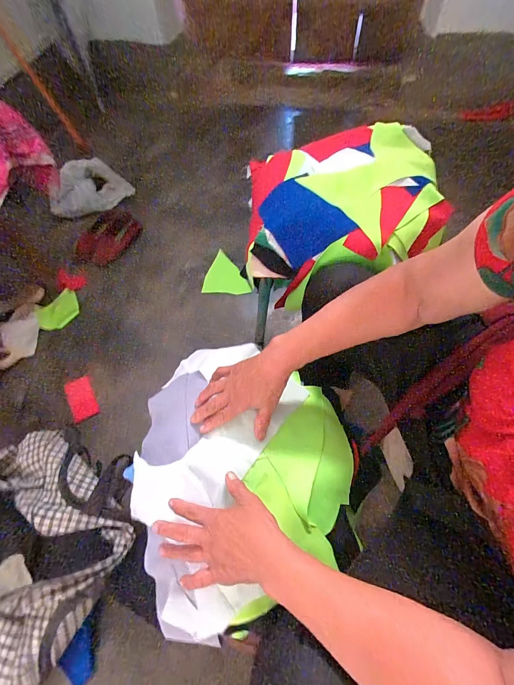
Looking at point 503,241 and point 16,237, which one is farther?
point 16,237

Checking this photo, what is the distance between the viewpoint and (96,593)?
1.881 feet

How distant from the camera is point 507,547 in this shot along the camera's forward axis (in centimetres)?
26.2

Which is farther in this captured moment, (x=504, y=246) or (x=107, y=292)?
(x=107, y=292)

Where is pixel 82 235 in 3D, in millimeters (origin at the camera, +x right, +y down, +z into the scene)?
(-599, -367, 1071)

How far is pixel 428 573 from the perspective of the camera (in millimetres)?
347

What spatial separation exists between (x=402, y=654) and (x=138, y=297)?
1.102 m

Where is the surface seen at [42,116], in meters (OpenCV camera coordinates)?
(-0.860, -0.908, 1.252)

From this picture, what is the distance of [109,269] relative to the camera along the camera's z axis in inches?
43.46

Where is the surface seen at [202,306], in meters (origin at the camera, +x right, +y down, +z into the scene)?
(-0.209, -0.138, 1.189)

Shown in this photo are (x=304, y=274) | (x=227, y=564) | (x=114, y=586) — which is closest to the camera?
(x=227, y=564)

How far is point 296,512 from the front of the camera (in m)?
0.424

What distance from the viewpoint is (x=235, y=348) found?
0.577 meters

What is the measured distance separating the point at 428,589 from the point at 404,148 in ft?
2.269

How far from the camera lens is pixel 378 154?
22.12 inches

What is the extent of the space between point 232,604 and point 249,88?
69.2 cm

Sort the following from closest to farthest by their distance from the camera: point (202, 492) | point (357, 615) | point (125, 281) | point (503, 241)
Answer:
point (503, 241) < point (357, 615) < point (202, 492) < point (125, 281)

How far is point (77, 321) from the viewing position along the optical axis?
1.056m

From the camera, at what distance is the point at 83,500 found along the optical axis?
644 millimetres

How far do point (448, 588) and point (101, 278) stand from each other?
119.0 cm

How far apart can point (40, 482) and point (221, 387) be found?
0.541 m

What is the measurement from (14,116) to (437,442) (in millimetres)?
1133
